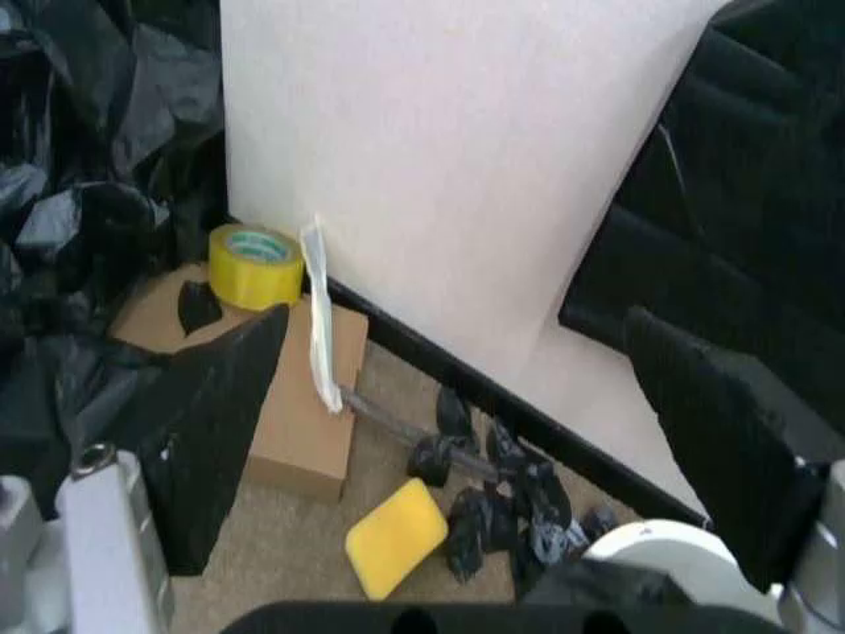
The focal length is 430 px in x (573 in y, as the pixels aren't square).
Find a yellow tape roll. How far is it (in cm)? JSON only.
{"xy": [256, 264], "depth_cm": 52.8}
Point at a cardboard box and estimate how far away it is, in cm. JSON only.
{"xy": [300, 443], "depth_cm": 49.7}
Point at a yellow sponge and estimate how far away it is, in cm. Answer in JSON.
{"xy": [398, 535], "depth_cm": 50.5}
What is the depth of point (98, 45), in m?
0.438
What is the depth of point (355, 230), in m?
0.578
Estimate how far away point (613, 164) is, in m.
0.420
